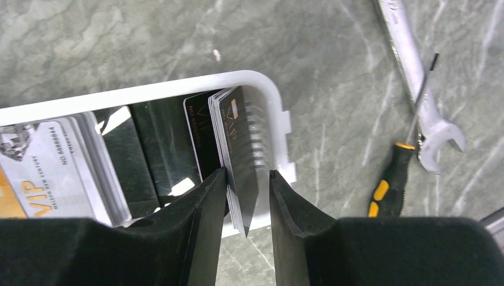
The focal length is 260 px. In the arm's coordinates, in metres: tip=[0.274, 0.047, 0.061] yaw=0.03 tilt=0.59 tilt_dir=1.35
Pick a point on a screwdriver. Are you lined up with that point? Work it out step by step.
Screwdriver: at (387, 199)
Going straight down, the gripper lands at: (244, 165)
Offset right in the image ≈ 0.129 m
Offset up in the image ≈ -0.051 m
Image right, in the arm's axes = (cos(yaw), sin(yaw)) = (cos(0.03), sin(0.03)) = (1.000, 0.030)
Image up, in the arm's axes = (-sin(yaw), cos(yaw)) = (-0.030, 1.000)
Move = offset right × image right + offset up × image up = 0.129 × (1.000, 0.030) + (-0.051) × (-0.030, 1.000) = (0.131, -0.047) m
Goal = tip + move = (0.274, 0.047) + (0.131, -0.047) = (0.405, 0.000) m
Length of the move = √(0.131² + (-0.047)²) = 0.139 m
Lined up (within 0.02 m)? 0.139 ≥ 0.02, so no
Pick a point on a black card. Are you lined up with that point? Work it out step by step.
Black card: at (200, 125)
Going straight down, the gripper lands at: (244, 165)
Offset right in the image ≈ -0.027 m
Offset up in the image ≈ 0.020 m
Image right, in the arm's axes = (cos(yaw), sin(yaw)) = (cos(0.03), sin(0.03)) = (1.000, 0.030)
Image up, in the arm's axes = (-sin(yaw), cos(yaw)) = (-0.030, 1.000)
Move = offset right × image right + offset up × image up = -0.027 × (1.000, 0.030) + 0.020 × (-0.030, 1.000) = (-0.028, 0.019) m
Goal = tip + move = (0.274, 0.047) + (-0.028, 0.019) = (0.246, 0.066) m
Length of the move = √((-0.028)² + 0.019²) = 0.034 m
Lined up (within 0.02 m)? 0.034 ≥ 0.02, so no
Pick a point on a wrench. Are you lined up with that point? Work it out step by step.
Wrench: at (438, 131)
Going straight down, the gripper lands at: (244, 165)
Offset right in the image ≈ 0.176 m
Offset up in the image ≈ 0.005 m
Image right, in the arm's axes = (cos(yaw), sin(yaw)) = (cos(0.03), sin(0.03)) = (1.000, 0.030)
Image up, in the arm's axes = (-sin(yaw), cos(yaw)) = (-0.030, 1.000)
Move = offset right × image right + offset up × image up = 0.176 × (1.000, 0.030) + 0.005 × (-0.030, 1.000) = (0.176, 0.010) m
Goal = tip + move = (0.274, 0.047) + (0.176, 0.010) = (0.450, 0.057) m
Length of the move = √(0.176² + 0.010²) = 0.176 m
Lined up (within 0.02 m)? 0.176 ≥ 0.02, so no
